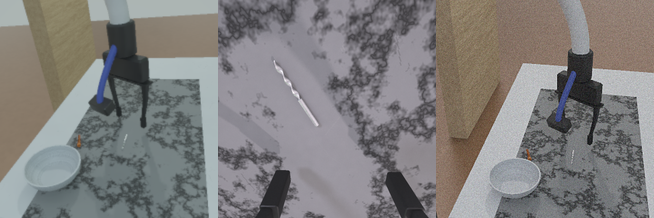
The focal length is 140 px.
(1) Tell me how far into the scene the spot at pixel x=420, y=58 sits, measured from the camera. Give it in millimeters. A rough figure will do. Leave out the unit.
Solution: 92
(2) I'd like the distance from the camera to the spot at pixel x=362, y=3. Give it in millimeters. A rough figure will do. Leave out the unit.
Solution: 82
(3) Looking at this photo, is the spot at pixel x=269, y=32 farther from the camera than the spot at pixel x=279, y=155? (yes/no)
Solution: no
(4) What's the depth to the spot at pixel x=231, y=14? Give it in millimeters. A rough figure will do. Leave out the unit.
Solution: 86
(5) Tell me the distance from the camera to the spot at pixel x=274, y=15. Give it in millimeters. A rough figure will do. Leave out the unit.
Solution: 85
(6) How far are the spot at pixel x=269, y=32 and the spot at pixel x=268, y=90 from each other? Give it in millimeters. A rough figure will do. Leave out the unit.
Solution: 37
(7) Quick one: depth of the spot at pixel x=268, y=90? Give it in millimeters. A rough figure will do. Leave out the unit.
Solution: 101
